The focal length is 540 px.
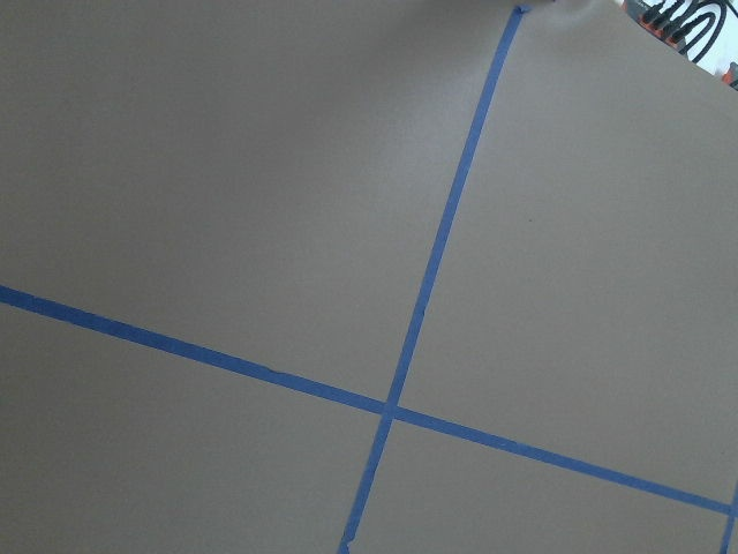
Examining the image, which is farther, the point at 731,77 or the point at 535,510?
the point at 731,77

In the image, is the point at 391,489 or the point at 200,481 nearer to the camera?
the point at 200,481

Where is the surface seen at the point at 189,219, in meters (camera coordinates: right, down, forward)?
(-0.123, -0.041, 0.366)

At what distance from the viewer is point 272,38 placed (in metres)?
0.385

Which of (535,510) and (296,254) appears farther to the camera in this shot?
(535,510)

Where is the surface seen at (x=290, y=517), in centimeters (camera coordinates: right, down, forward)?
(-5.7, 17.2, 38.7)

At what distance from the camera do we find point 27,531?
0.333 m

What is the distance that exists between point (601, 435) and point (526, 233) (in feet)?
0.641

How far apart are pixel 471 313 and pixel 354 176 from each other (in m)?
0.145

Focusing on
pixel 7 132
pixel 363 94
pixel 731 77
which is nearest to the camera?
pixel 7 132

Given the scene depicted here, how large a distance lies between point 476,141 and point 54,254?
320 millimetres

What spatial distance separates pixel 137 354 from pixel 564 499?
0.370 m

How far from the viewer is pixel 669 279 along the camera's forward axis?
50.7 cm

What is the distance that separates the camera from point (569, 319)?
0.469 meters

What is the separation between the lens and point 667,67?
1.661ft

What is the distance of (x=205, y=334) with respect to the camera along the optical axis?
14.54 inches

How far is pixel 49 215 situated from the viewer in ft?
1.110

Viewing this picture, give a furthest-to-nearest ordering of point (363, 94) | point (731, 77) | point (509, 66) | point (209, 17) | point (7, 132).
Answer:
1. point (731, 77)
2. point (509, 66)
3. point (363, 94)
4. point (209, 17)
5. point (7, 132)

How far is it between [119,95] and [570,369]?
0.412 meters

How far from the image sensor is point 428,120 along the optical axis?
0.425m

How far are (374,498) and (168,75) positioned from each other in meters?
0.338

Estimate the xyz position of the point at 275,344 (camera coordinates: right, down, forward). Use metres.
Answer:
(-0.068, 0.046, 0.385)

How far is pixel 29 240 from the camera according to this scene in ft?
1.098
